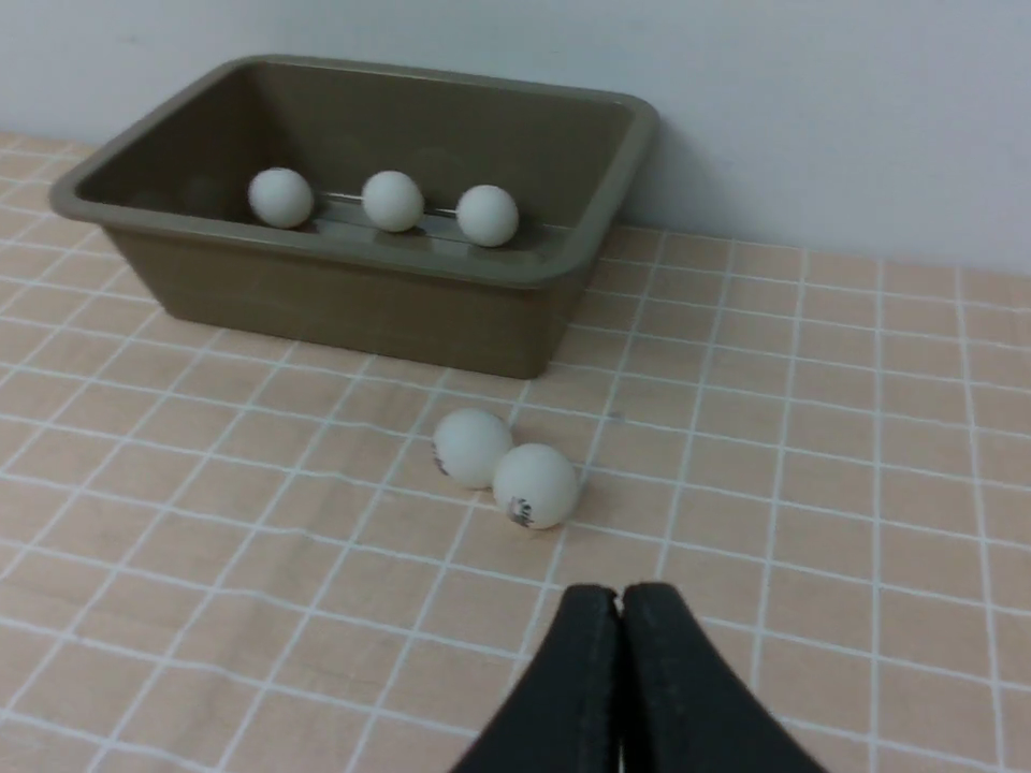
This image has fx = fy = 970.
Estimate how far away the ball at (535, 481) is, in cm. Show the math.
Real size ≈ 3.9 cm
Edge pixels: (535, 443), (535, 528)
Size in pixels = 528 − 443 = 85 px
Depth = focal length × real size ÷ size in pixels = 970 × 3.9 ÷ 85 = 44.5 cm
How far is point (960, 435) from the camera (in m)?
0.51
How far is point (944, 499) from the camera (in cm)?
48.0
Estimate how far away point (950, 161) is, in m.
0.59
